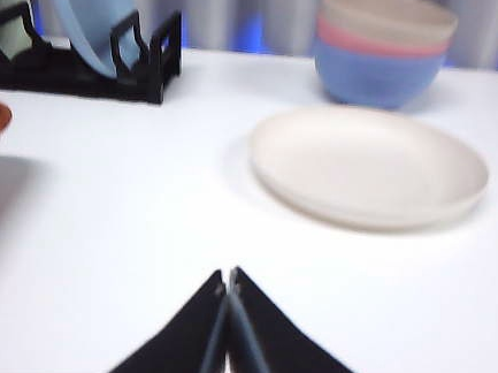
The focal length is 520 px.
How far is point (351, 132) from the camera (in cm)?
52.4
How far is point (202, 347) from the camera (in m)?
0.09
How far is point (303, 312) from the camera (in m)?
0.32
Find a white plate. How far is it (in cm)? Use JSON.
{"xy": [351, 166], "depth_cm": 47.6}
